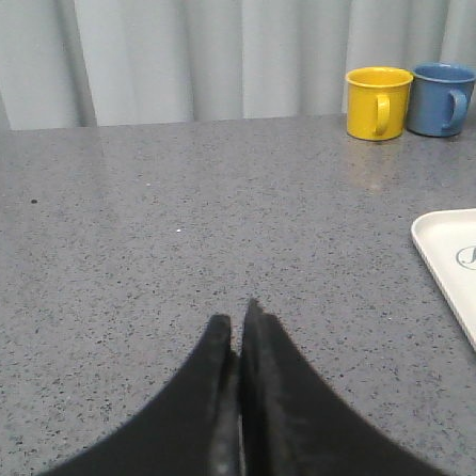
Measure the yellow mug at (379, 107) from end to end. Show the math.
Physical size ≈ 9.2 cm
Opposite edges: (379, 67), (379, 140)
Apparent size = 140 − 67 = 73 px
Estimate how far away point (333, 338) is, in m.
0.344
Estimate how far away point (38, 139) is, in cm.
67.3
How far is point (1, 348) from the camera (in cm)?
35.0
